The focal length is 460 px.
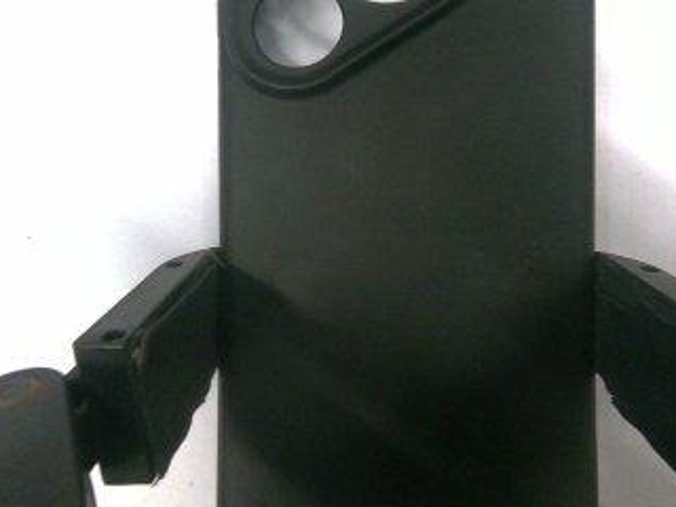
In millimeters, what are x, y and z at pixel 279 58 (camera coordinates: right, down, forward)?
(-12, -40, 94)

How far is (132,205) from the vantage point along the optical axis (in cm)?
10.3

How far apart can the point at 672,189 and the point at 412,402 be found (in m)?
0.07

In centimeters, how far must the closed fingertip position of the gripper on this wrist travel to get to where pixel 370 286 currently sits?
3.0

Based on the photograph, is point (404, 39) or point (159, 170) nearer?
point (404, 39)

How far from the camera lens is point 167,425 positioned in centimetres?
6.7

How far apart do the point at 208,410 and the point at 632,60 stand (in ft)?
0.39

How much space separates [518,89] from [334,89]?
1.29 inches

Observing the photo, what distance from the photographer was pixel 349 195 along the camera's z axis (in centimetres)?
8.3

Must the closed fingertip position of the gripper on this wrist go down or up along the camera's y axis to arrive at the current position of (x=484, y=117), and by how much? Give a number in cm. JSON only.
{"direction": "up", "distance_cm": 3.1}

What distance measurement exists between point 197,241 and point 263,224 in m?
0.03

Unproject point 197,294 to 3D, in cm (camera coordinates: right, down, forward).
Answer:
(-2.3, 0.7, 7.6)

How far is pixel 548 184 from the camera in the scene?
80 mm

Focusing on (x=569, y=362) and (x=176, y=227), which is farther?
(x=176, y=227)

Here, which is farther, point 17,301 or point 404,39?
point 17,301

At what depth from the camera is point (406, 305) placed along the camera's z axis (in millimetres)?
83

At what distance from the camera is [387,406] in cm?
8.3

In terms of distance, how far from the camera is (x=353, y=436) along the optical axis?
0.08 meters

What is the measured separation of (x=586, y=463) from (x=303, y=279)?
0.204 feet

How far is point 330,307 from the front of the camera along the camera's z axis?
84 mm

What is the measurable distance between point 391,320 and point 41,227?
8.1 cm

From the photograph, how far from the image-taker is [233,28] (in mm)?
88

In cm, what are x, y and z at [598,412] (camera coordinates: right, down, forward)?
(5.6, 3.4, 9.6)

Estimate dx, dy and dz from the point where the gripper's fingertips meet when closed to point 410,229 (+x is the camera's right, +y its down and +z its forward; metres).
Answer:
(0.000, -0.011, -0.030)

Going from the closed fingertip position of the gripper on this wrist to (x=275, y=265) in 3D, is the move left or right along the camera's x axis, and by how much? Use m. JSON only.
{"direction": "left", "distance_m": 0.025}
